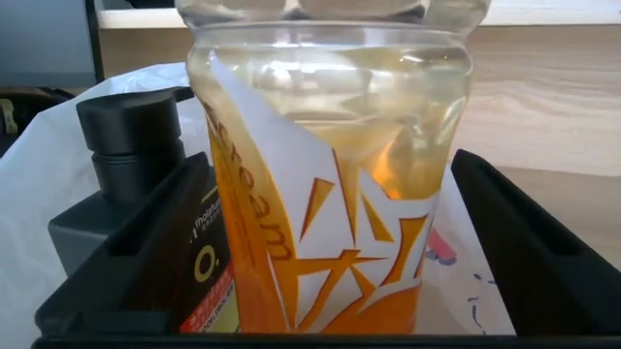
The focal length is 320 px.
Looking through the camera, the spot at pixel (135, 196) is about 10.6 centimetres away.
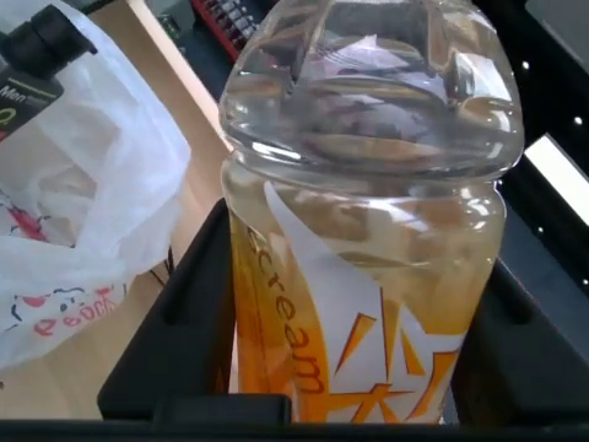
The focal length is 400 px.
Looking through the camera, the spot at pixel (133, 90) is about 34.1 centimetres away.
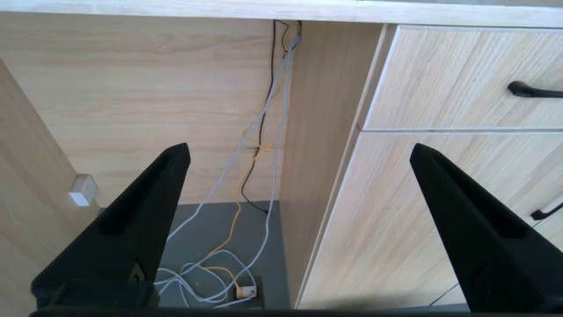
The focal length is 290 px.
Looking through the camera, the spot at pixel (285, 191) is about 97.4 centimetres away.
